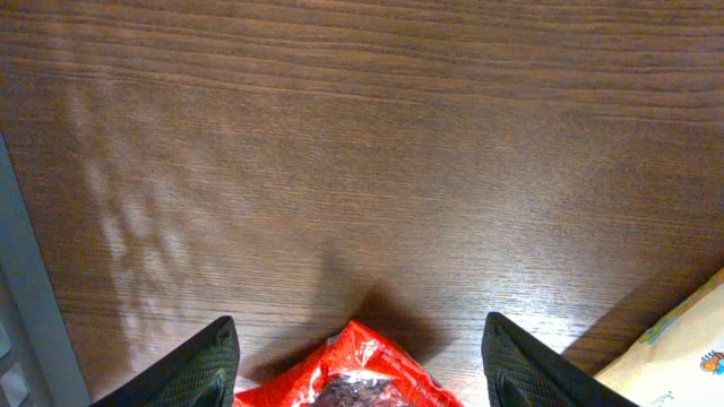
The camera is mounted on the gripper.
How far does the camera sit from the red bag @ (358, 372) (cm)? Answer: About 22.5 centimeters.
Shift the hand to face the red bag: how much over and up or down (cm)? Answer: 0.3 centimeters to the left / 12.0 centimeters down.
